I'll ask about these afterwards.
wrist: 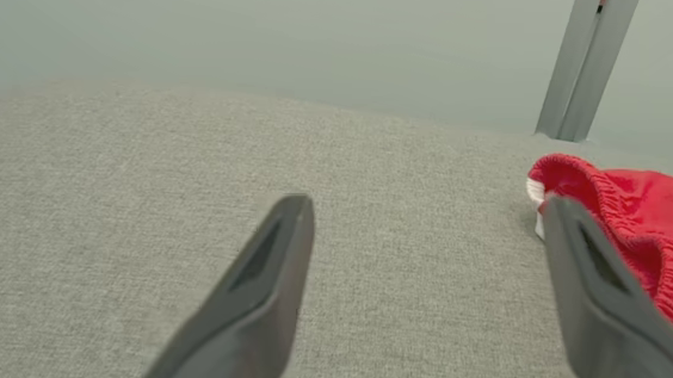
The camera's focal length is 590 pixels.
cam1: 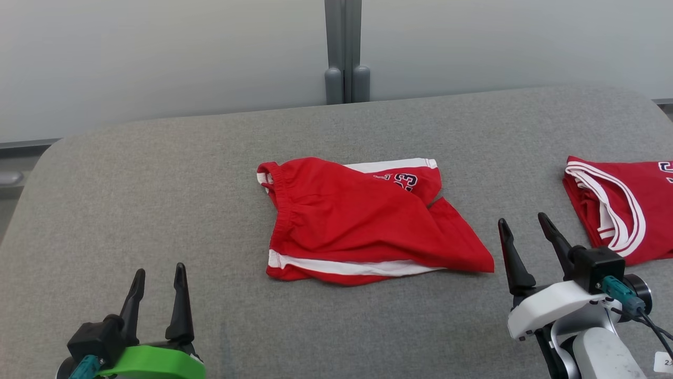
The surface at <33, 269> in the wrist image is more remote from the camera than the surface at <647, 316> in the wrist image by 21 cm.
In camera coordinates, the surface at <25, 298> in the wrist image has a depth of 27 cm.
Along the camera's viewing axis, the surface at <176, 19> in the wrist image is 76 cm out.
